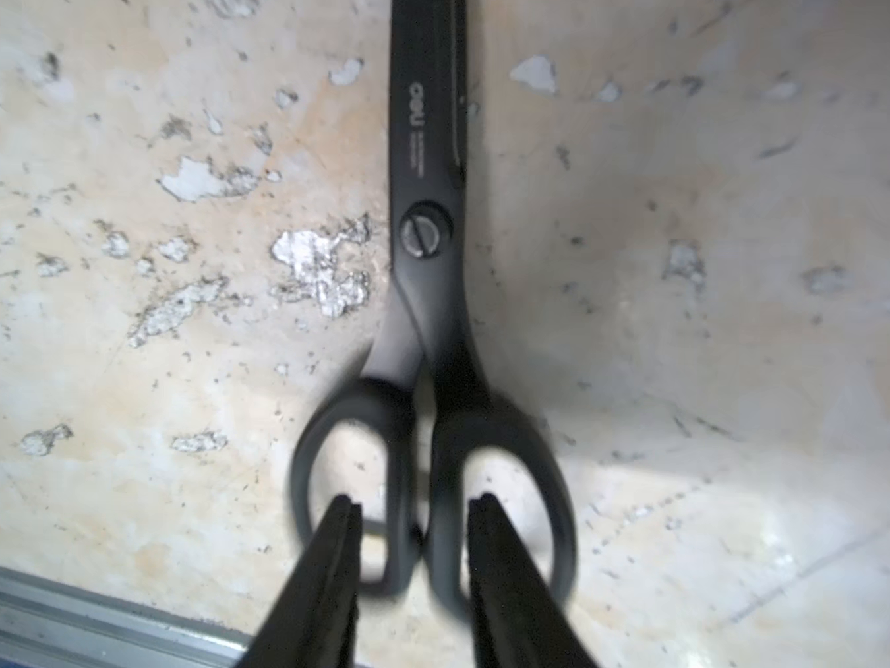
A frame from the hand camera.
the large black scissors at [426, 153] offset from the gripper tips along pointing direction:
2 centimetres
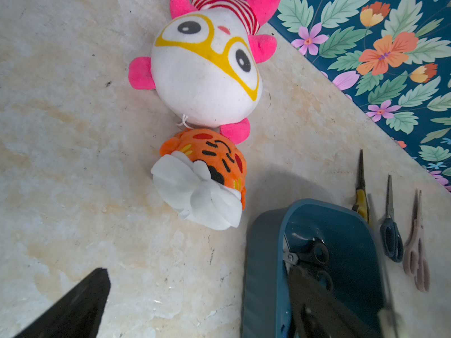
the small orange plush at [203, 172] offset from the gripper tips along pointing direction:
8 centimetres
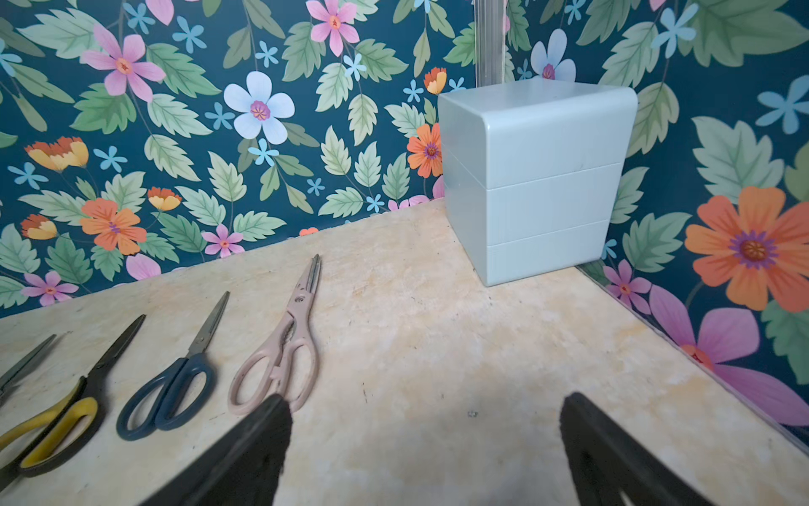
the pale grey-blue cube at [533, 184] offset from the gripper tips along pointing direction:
20 centimetres
